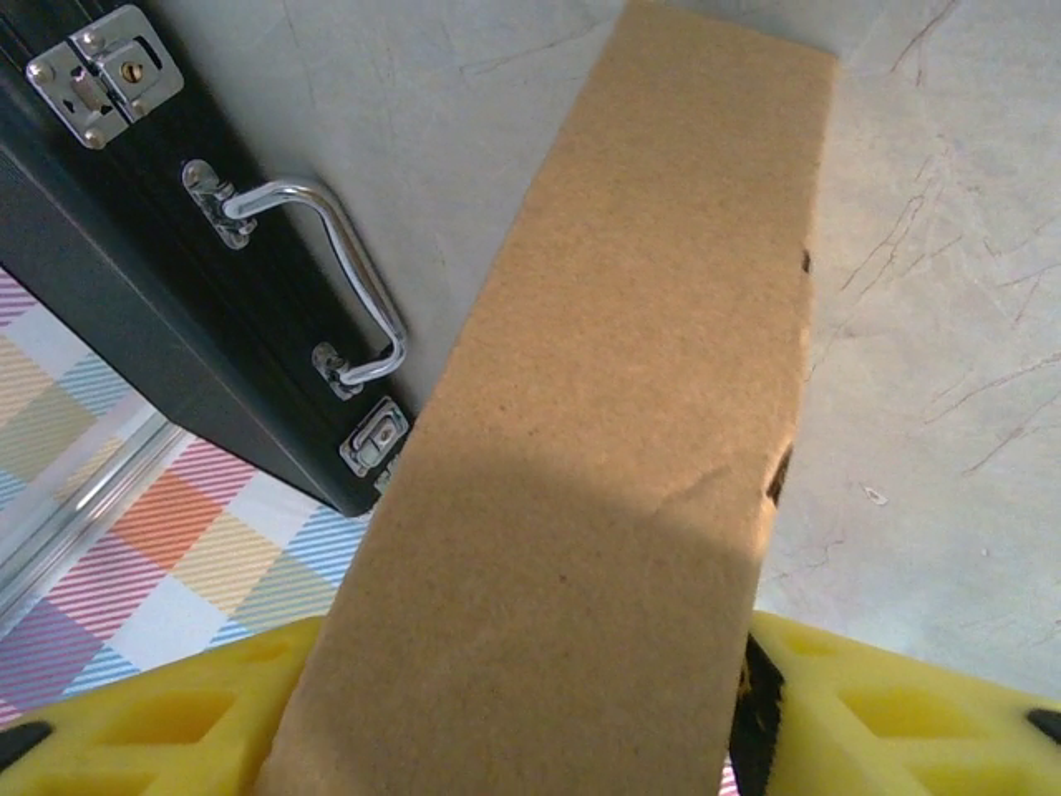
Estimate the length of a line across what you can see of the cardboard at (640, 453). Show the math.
True size ≈ 4.5 cm
Endpoints: (435, 391), (774, 495)
Apparent size = √((774 - 435)² + (495 - 391)²) = 355 px
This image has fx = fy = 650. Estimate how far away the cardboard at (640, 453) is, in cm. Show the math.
Depth = focal length · true size / apparent size = 650 · 4.5 / 355 = 8.2 cm
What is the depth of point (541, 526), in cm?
7.7
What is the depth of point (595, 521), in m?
0.078
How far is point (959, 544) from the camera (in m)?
0.205
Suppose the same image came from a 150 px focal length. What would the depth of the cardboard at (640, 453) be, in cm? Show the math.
Depth = focal length · true size / apparent size = 150 · 4.5 / 355 = 1.9 cm
